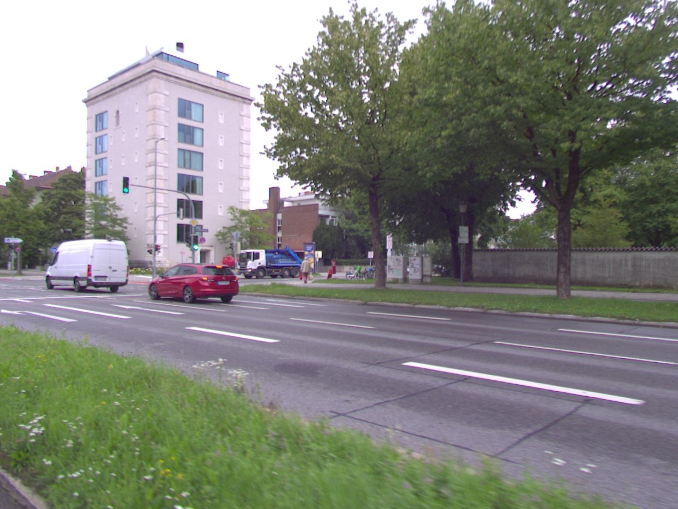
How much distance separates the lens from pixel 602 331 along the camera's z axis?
11430mm

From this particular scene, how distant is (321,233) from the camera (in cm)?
7308

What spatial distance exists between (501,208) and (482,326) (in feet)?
64.4

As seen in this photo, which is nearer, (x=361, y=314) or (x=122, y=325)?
(x=122, y=325)

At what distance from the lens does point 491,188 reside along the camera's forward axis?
2666 cm

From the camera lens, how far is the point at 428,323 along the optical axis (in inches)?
509

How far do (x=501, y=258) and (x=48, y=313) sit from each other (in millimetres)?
23546

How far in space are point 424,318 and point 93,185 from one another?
63.4m

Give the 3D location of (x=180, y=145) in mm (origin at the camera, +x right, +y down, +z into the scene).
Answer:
(-18111, -12192, 58963)

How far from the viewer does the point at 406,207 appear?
34.9 meters

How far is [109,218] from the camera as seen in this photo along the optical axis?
54359mm

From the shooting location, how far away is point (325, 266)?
245 feet

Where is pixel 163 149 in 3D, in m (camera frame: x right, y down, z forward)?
(-19.53, -11.42, 57.27)

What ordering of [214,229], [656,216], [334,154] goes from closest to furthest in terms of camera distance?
[334,154]
[656,216]
[214,229]

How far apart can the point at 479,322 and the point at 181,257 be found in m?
50.8

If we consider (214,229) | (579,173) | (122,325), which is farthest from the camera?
(214,229)

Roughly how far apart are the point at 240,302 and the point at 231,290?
2.06 m

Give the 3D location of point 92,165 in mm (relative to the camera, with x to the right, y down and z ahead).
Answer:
(-31795, -11134, 66872)

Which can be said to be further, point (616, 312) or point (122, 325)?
point (616, 312)

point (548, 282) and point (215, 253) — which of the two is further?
point (215, 253)

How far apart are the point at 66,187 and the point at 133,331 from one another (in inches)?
2882

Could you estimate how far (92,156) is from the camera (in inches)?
2643

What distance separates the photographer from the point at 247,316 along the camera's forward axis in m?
14.1
